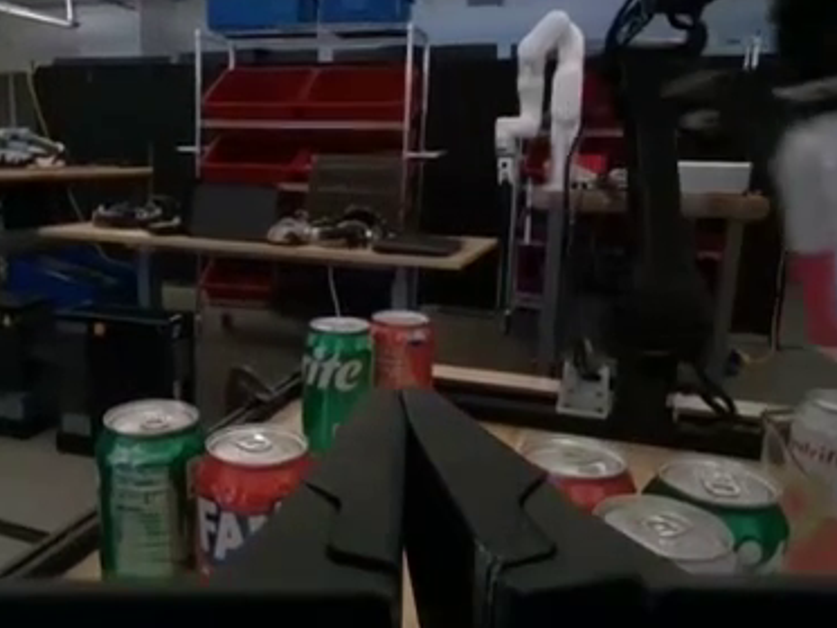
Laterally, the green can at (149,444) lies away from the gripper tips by 10.5 cm to the left.
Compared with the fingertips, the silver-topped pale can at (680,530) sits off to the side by 13.7 cm to the right.
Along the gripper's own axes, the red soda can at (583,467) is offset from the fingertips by 12.1 cm to the right, 15.0 cm down and 21.9 cm forward.
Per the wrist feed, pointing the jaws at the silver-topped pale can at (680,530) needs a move down.
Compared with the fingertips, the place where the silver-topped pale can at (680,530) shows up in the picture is lower.
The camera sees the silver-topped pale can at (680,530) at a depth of 29.8 cm.
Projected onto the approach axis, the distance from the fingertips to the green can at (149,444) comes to 24.9 cm.
